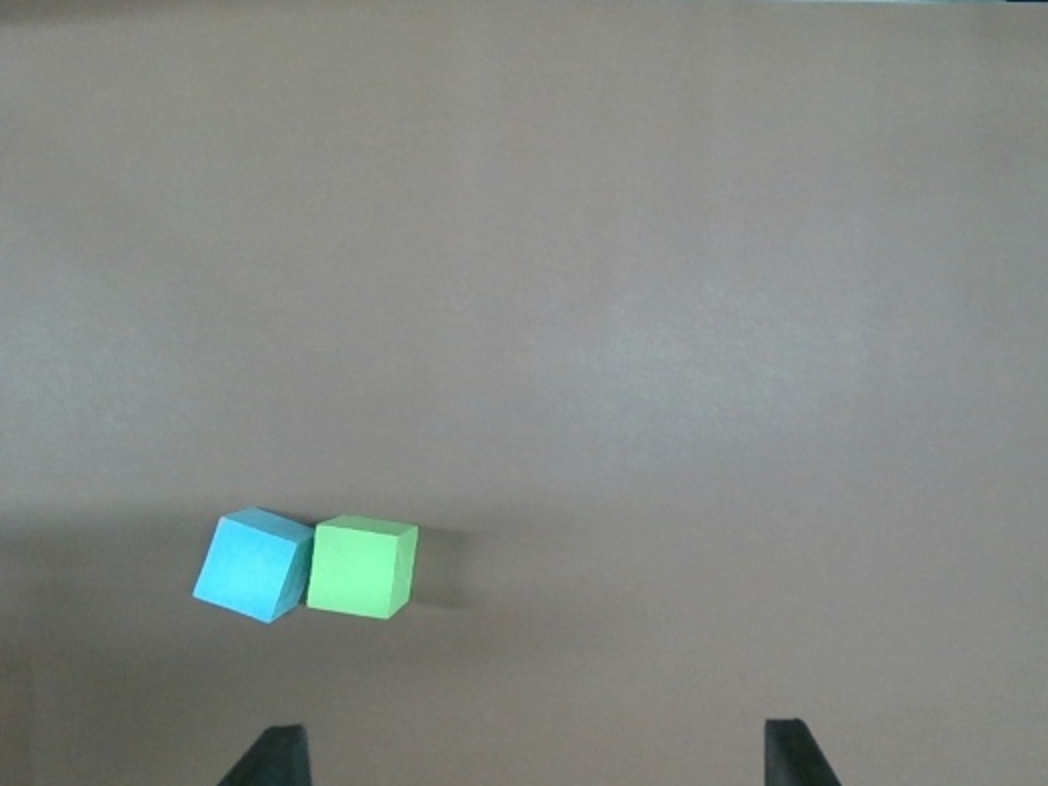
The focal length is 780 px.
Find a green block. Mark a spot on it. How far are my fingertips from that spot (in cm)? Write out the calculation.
Where the fingertips would meet: at (539, 733), depth ≈ 16.4 cm
Green block: at (363, 565), depth ≈ 54.5 cm
Forward = object depth − fingertip depth = 54.5 − 16.4 = 38.1 cm
Right of the fingertips ≈ -14.9 cm
Down from the fingertips ≈ 2.0 cm
Straight-line distance = √(forward² + right² + down²) = √(38.1² + (-14.9)² + 2.0²) = 41.0 cm
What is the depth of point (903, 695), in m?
0.619
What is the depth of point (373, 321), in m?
0.602
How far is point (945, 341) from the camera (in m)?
0.612
